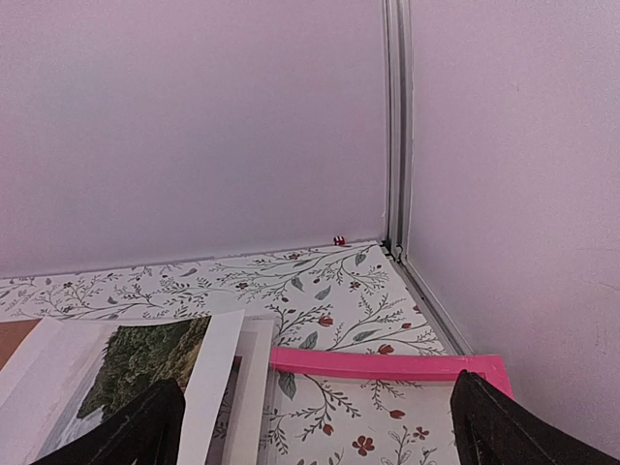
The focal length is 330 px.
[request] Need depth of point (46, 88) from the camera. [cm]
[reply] 35.3cm
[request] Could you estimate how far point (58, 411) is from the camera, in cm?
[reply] 20.6cm
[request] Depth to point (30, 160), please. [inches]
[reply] 15.3in
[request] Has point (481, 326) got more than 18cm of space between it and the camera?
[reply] yep
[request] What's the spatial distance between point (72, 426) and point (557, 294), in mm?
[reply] 409mm
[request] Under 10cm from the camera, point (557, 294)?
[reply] nope
